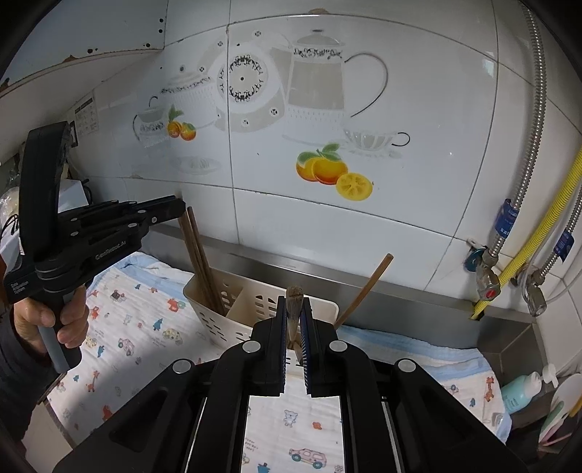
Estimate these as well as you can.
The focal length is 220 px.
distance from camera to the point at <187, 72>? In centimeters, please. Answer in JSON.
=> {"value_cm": 22.5}
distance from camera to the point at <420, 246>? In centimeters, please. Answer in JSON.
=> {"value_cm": 28.0}
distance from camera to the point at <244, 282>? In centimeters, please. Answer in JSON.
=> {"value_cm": 30.0}
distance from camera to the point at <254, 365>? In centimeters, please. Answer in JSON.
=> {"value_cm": 6.9}
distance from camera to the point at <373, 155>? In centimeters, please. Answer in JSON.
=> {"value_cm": 23.4}
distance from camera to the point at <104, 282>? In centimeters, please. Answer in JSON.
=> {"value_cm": 43.1}
